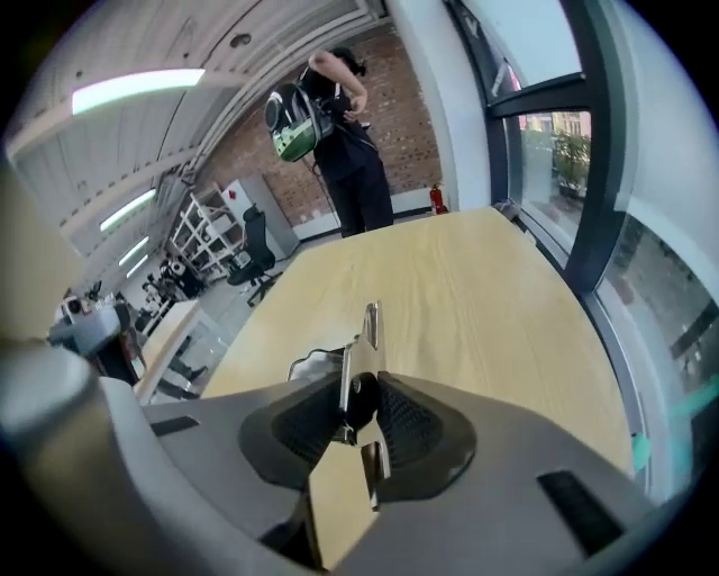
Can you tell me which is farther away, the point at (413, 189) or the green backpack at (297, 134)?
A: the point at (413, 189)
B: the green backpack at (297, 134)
A: the point at (413, 189)
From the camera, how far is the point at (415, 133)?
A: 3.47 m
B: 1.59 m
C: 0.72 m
B: 1.59 m
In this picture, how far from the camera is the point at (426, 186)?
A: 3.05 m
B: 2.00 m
B: 2.00 m
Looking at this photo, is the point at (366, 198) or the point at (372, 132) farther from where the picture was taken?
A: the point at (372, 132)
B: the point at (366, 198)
A: the point at (372, 132)
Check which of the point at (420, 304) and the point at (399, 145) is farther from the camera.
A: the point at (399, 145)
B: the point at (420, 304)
A: the point at (399, 145)
